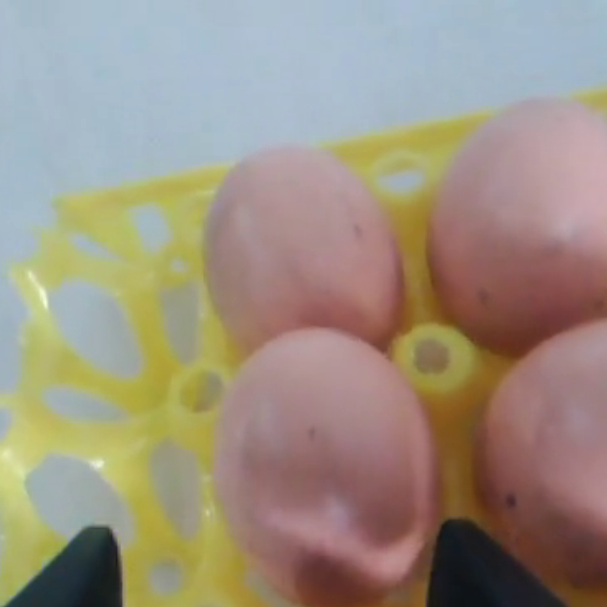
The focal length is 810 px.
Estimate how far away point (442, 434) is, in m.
0.158
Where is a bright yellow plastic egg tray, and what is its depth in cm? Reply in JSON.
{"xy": [207, 587], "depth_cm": 16.2}
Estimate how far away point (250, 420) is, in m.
0.140
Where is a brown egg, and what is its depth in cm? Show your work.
Location: (325, 470)
Edges: (215, 469), (437, 469)
Span in the image = 437 - 215 = 222 px
Real span ≈ 3.9 cm
Depth = focal length * real span / span in the image = 810 * 3.9 / 222 = 14.2 cm
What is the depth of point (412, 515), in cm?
13.7
